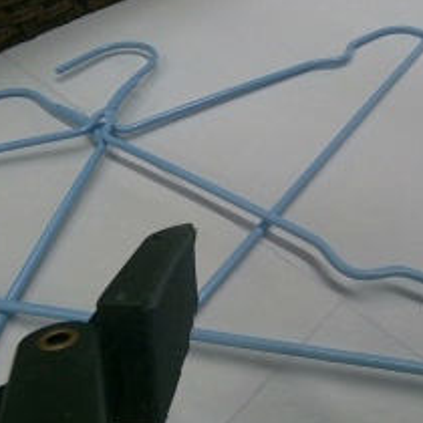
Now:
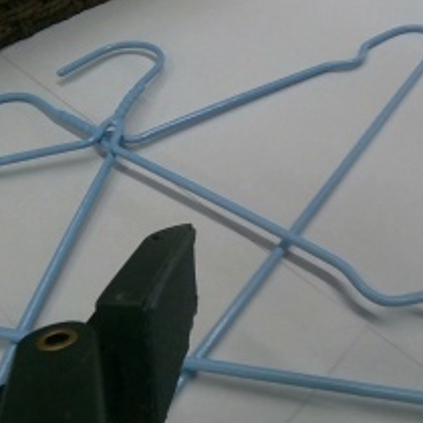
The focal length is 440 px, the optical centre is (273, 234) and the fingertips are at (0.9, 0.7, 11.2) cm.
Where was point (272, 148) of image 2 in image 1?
[258, 137]
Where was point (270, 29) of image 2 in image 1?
[262, 30]
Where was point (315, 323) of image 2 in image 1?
[291, 296]
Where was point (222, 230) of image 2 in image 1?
[205, 212]
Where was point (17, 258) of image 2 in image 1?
[8, 237]
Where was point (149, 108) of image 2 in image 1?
[141, 101]
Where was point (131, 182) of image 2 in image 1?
[120, 168]
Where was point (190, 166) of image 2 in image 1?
[178, 153]
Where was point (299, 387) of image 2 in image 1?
[274, 354]
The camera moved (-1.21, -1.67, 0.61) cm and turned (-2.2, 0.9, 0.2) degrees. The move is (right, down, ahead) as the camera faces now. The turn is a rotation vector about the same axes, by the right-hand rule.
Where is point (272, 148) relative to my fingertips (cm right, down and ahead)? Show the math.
Match in image 1: (258, 137)
Lens distortion: small
With the camera's turn undone = (258, 137) rotated by (2.2, -0.9, -0.2) degrees = (251, 119)
Parallax in y = 119 - 148 = -29 px
Pixels from centre = 119 - 234 = -115 px
Depth = (focal length * move down - pixels from centre * move ahead) / parallax = (440 * (-1.67) - (-115) * 0.61) / (-29) = (-734.8 - (-70.15)) / (-29) = -664.65 / (-29) = 22.9 cm
Right of the camera = (x - centre x) * depth / focal length = (272 - 273) * 22.9 / 440 = -0.1 cm
Down from the camera = (y - centre y) * depth / focal length = (148 - 234) * 22.9 / 440 = -4.5 cm
From the fingertips = (right, down, depth) - fingertips = (-0.1, -4.5, 22.9) - (0.9, 0.7, 11.2) = (-1.0, -5.2, 11.7) cm
Between the fingers? no
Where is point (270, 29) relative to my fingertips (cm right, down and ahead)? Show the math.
Match in image 1: (262, 30)
Lens distortion: small
With the camera's turn undone = (262, 30) rotated by (2.2, -0.9, -0.2) degrees = (254, 9)
Parallax in y = 9 - 29 = -20 px
Pixels from centre = 9 - 234 = -225 px
Depth = (focal length * move down - pixels from centre * move ahead) / parallax = (440 * (-1.67) - (-225) * 0.61) / (-20) = (-734.8 - (-137.25)) / (-20) = -597.55 / (-20) = 29.9 cm
Right of the camera ≈ -0.1 cm
Down from the camera ≈ -14.1 cm
From the fingertips = (right, down, depth) - fingertips = (-0.1, -14.1, 29.9) - (0.9, 0.7, 11.2) = (-1.0, -14.8, 18.7) cm
Between the fingers? no
